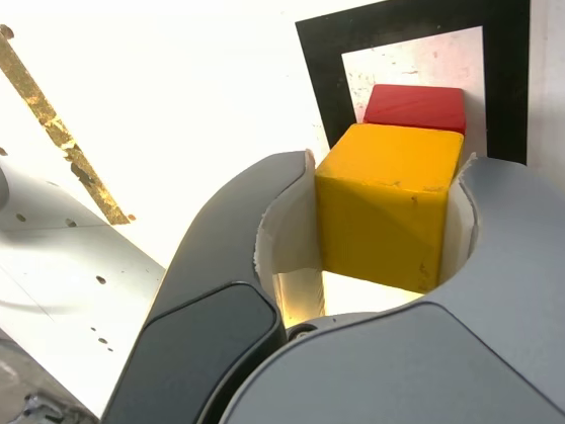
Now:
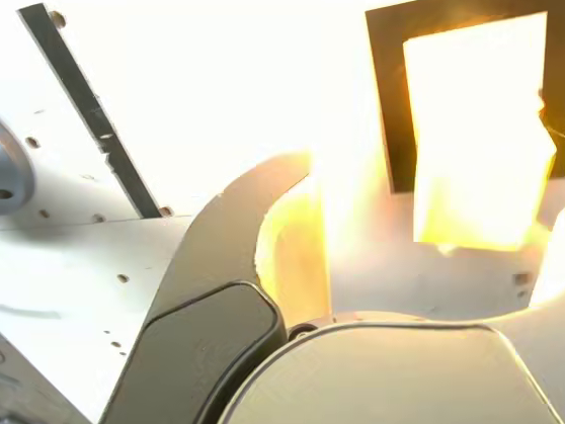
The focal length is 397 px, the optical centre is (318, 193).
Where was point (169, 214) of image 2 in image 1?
[134, 220]
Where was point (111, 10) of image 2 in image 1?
[55, 23]
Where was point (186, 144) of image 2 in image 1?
[142, 154]
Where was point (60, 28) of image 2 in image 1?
[9, 39]
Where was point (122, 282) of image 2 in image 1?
[100, 283]
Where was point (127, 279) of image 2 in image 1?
[104, 281]
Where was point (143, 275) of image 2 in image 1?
[118, 278]
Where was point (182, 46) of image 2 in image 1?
[126, 59]
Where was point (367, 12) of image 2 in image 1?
[297, 23]
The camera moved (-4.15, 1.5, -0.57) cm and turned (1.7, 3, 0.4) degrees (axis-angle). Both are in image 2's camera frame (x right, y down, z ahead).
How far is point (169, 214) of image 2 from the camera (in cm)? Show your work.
Same point in image 1: (134, 220)
Lens distortion: small
With the camera's turn undone = (134, 220) rotated by (-1.7, -3, -0.4) degrees = (108, 234)
Disparity in x = 108 - 169 = -61 px
Pixels from centre = 108 - 318 = -210 px
Depth = (focal length · move right - pixels from centre · move ahead) / disparity = (397 · (-4.15) - (-210) · (-0.57)) / (-61) = (-1647.55 - 119.7) / (-61) = -1767.25 / (-61) = 29.0 cm
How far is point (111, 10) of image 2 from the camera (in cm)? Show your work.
Same point in image 1: (55, 23)
Lens distortion: small
With the camera's turn undone = (55, 23) rotated by (-1.7, -3, -0.4) degrees = (26, 33)
Disparity in x = 26 - 111 = -85 px
Pixels from centre = 26 - 318 = -292 px
Depth = (focal length · move right - pixels from centre · move ahead) / disparity = (397 · (-4.15) - (-292) · (-0.57)) / (-85) = (-1647.55 - 166.44) / (-85) = -1813.99 / (-85) = 21.3 cm
